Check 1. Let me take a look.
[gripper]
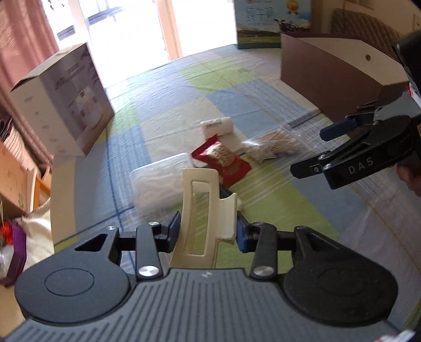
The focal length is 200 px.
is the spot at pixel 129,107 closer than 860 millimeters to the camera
yes

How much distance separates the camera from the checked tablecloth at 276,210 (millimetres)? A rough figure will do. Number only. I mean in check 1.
214

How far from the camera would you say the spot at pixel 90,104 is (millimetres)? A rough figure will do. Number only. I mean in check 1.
307

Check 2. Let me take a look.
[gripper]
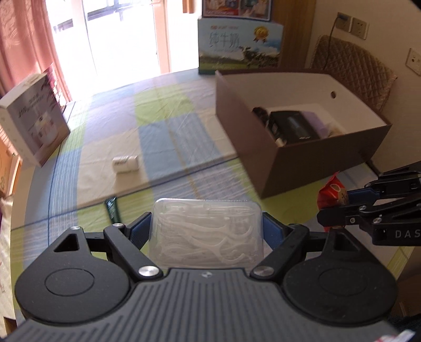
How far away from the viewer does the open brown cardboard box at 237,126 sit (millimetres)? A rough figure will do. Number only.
332

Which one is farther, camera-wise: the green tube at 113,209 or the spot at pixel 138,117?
spot at pixel 138,117

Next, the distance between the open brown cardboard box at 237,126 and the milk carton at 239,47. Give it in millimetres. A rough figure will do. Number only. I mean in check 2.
370

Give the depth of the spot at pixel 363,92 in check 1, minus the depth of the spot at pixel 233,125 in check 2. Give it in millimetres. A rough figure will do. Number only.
-142

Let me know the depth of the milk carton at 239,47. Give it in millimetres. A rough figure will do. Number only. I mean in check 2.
531

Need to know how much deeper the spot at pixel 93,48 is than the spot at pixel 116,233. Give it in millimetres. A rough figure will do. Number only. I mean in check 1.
996

